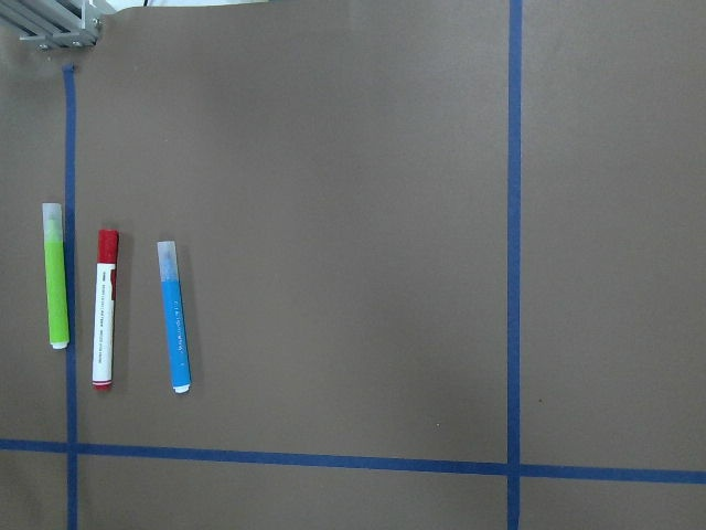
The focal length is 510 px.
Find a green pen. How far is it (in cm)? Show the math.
Pixel: (50, 209)
Endpoints: (51, 203), (59, 348)
Size in the image = √((59 − 51)² + (348 − 203)²) = 145 px
Physical size ≈ 13.3 cm
Depth = focal length × physical size / size in the image = 510 × 13.3 / 145 = 46.8 cm
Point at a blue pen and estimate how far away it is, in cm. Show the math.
Pixel: (178, 348)
Endpoints: (166, 241), (182, 392)
Size in the image = √((182 − 166)² + (392 − 241)²) = 152 px
Physical size ≈ 13.4 cm
Depth = focal length × physical size / size in the image = 510 × 13.4 / 152 = 45.0 cm
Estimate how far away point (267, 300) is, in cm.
44.6
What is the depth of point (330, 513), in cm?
43.6
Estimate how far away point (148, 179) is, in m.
0.46
